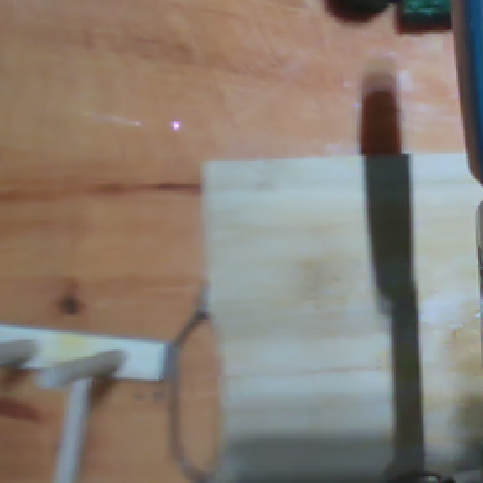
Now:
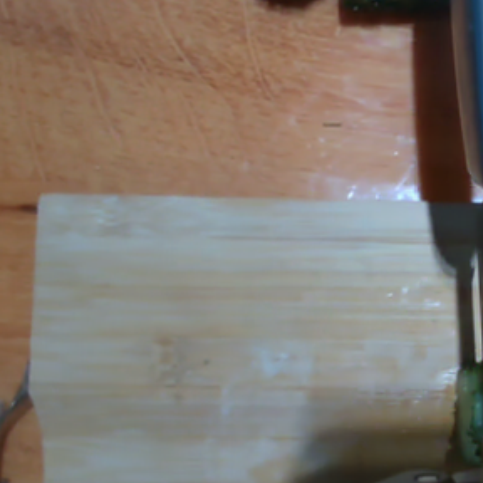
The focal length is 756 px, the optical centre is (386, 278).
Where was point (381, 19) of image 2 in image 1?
[427, 27]
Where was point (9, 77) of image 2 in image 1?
[135, 85]
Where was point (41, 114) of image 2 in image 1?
[163, 113]
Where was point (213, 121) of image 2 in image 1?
[298, 112]
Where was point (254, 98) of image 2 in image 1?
[328, 93]
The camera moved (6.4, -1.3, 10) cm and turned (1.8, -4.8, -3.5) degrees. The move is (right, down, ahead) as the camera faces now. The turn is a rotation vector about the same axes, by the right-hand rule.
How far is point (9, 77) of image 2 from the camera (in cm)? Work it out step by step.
In image 1: (135, 85)
Lens distortion: small
Corrected for the turn = (135, 85) rotated by (-1.8, 4.8, 3.5) degrees = (216, 102)
Parallax in x = 216 - 9 = 207 px
Pixels from centre = 216 - 386 = -170 px
Depth = (focal length × move right - pixels from centre × move ahead) / parallax = (756 × 6.4 - (-170) × 10) / 207 = (4838.4 - (-1700)) / 207 = 6538.4 / 207 = 31.6 cm
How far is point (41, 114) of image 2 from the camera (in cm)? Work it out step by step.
In image 1: (163, 113)
Lens distortion: small
Corrected for the turn = (163, 113) rotated by (-1.8, 4.8, 3.5) degrees = (241, 130)
Parallax in x = 241 - 41 = 200 px
Pixels from centre = 241 - 386 = -145 px
Depth = (focal length × move right - pixels from centre × move ahead) / parallax = (756 × 6.4 - (-145) × 10) / 200 = (4838.4 - (-1450)) / 200 = 6288.4 / 200 = 31.4 cm
